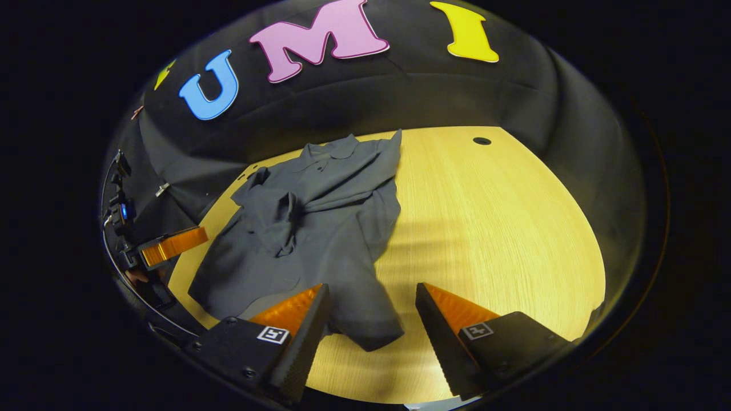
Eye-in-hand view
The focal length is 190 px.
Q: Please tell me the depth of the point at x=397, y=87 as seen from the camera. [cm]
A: Approximately 39 centimetres.
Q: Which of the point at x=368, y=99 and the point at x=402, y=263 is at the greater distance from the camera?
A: The point at x=368, y=99 is further.
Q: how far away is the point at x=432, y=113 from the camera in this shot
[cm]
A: Looks like 46 centimetres.
